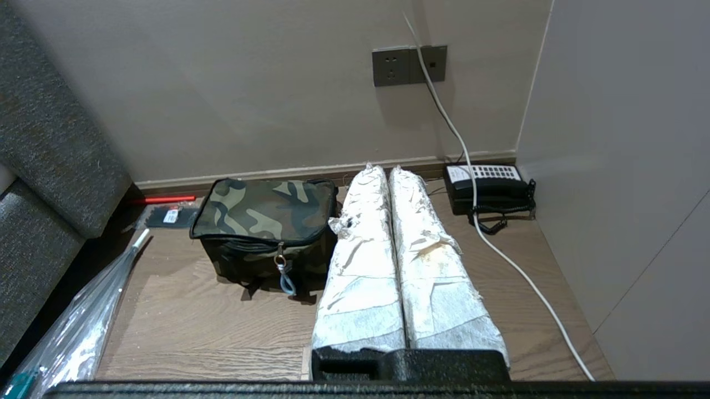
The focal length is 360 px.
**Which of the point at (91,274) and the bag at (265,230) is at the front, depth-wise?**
The bag at (265,230).

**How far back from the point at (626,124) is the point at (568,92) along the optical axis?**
~6.1 inches.

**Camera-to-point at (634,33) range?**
~21.9 inches.

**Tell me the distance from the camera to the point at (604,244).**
~26.5 inches.

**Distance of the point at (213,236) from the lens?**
~31.0 inches.

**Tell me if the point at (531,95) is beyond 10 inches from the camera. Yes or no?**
Yes.

